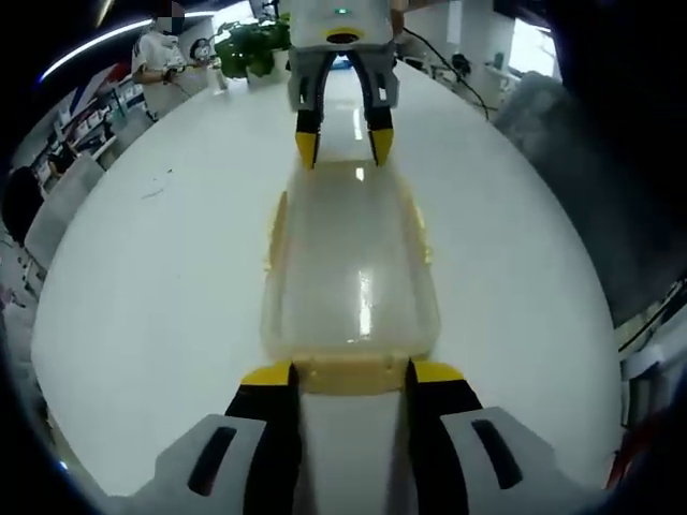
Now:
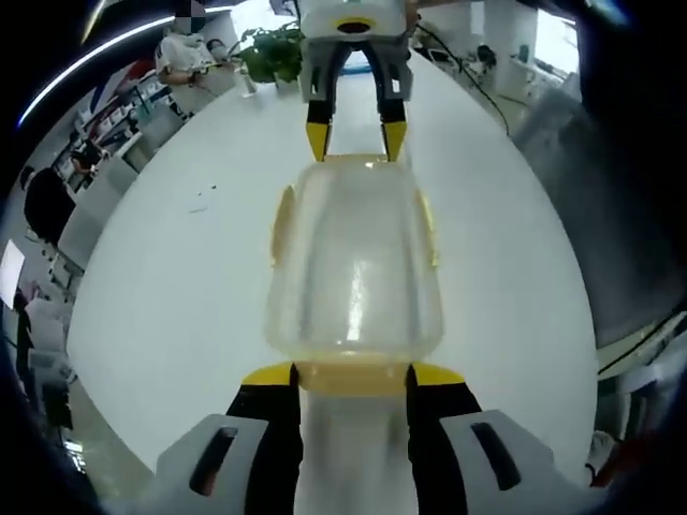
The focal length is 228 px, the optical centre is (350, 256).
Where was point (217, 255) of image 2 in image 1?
[160, 238]
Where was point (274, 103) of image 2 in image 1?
[245, 98]
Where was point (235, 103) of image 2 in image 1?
[208, 102]
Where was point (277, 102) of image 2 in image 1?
[248, 97]
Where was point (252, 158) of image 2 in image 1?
[214, 141]
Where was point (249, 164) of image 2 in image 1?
[209, 147]
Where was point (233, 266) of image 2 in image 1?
[174, 248]
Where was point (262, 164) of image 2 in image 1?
[222, 145]
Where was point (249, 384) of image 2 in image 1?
on the gripper
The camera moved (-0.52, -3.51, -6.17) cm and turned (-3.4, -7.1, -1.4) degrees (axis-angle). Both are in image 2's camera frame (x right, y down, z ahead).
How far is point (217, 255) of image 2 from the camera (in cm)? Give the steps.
In image 1: (160, 238)
Lens distortion: too large to triangulate
Depth by eye ≈ 27.1 cm
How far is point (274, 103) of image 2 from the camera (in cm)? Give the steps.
In image 1: (245, 98)
Lens distortion: too large to triangulate
Depth by eye ≈ 56.3 cm
